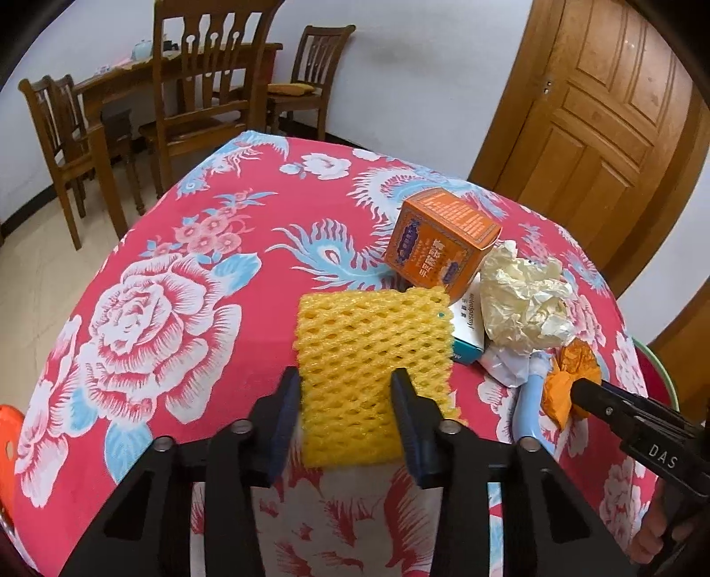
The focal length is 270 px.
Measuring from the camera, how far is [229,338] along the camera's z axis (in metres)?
0.14

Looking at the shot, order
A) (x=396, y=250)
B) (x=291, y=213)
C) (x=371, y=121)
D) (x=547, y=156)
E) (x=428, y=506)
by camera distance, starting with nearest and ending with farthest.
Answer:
(x=428, y=506) → (x=396, y=250) → (x=291, y=213) → (x=547, y=156) → (x=371, y=121)

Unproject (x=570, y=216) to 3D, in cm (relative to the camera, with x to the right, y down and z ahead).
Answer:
(117.1, -46.3, 104.4)

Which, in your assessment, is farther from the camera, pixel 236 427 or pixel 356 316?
pixel 356 316

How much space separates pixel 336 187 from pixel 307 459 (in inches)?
9.26

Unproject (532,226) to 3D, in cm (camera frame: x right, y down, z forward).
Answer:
(26.0, -11.0, 31.5)

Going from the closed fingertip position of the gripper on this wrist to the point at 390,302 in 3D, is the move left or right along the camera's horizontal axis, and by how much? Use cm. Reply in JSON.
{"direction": "right", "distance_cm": 1.9}

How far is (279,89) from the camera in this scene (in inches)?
45.30

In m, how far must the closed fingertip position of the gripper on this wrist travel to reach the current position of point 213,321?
0.08

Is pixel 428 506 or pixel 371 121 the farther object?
pixel 371 121

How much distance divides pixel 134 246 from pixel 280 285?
12.8 centimetres

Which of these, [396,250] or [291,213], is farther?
[291,213]

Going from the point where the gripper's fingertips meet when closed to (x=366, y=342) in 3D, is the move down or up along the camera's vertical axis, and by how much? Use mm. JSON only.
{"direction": "up", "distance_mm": 18}

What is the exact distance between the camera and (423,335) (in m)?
0.12

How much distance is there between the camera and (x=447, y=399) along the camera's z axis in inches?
4.66

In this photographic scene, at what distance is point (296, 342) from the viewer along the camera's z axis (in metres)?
0.11

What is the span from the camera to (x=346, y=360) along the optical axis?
0.11m

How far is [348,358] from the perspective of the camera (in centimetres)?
11.2

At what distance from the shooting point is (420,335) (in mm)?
122

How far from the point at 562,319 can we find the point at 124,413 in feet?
0.71

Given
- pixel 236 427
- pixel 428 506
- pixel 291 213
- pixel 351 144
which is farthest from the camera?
pixel 351 144

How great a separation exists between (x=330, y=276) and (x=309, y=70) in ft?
5.90

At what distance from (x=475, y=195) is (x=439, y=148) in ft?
3.72

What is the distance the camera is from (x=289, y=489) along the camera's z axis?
9.6cm

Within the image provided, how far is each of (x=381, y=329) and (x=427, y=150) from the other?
145.6 centimetres

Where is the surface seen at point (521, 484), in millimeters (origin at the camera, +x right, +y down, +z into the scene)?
(46, 48, 50)

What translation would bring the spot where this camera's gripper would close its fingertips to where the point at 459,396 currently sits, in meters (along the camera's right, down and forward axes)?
(0.062, 0.017, 0.008)
